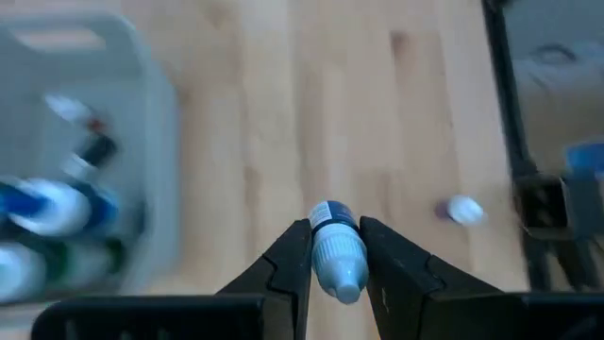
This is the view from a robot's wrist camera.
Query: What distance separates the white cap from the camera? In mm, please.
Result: Maybe 78 millimetres.
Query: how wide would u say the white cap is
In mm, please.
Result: I'd estimate 14 millimetres.
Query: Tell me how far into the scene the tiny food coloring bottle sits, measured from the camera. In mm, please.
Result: Roughly 84 millimetres.
